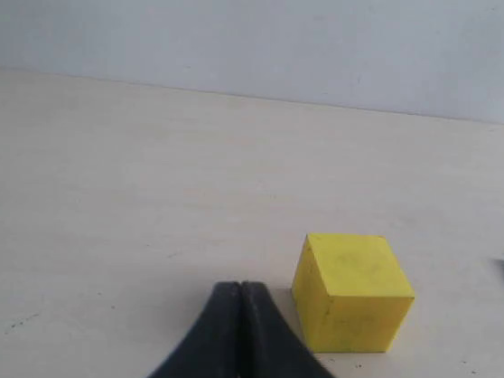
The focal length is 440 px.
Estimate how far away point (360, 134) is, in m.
0.592
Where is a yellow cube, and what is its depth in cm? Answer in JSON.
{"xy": [352, 293], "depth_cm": 27.9}
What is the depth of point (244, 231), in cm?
40.1
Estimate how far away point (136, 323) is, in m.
0.310
